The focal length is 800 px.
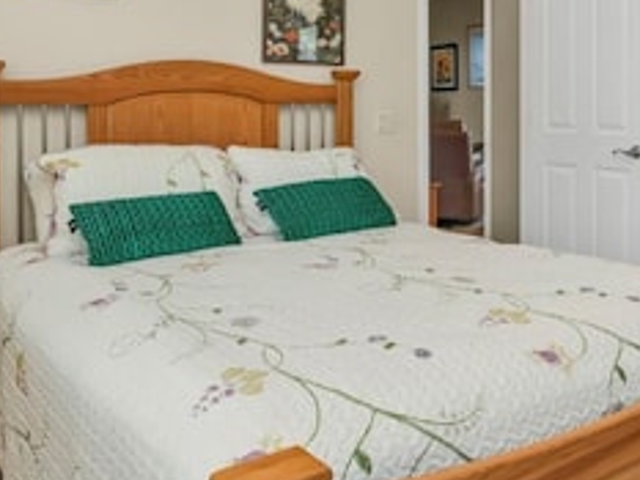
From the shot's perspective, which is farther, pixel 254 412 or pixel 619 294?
pixel 619 294

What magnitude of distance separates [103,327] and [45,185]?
1055 mm

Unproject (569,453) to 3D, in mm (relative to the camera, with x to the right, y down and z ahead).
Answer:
(434, 360, 1412)

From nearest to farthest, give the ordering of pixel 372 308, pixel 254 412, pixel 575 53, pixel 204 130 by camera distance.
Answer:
pixel 254 412 → pixel 372 308 → pixel 204 130 → pixel 575 53

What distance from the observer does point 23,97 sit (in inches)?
117

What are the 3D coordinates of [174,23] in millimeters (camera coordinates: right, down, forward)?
(-594, -908, 3307)

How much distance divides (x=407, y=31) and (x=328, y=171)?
3.64 feet

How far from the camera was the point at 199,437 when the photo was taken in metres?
1.36

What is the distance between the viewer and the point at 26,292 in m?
2.40

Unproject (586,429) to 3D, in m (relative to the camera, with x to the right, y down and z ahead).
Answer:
(0.47, 0.32, 1.43)

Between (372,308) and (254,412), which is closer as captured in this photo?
(254,412)

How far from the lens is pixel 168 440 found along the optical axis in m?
1.40

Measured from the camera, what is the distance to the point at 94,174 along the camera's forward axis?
2812mm

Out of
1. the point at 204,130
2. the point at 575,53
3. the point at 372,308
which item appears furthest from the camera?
the point at 575,53

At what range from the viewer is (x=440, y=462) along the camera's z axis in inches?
54.4

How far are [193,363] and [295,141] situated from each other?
2.19m

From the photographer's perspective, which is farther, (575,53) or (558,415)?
(575,53)

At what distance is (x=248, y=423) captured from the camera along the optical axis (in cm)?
136

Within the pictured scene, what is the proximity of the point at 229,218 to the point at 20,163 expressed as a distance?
809 millimetres

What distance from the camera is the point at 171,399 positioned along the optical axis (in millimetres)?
1504

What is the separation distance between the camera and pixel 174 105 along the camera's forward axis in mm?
3306

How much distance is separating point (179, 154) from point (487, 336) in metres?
1.68

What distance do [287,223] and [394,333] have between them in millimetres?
1289
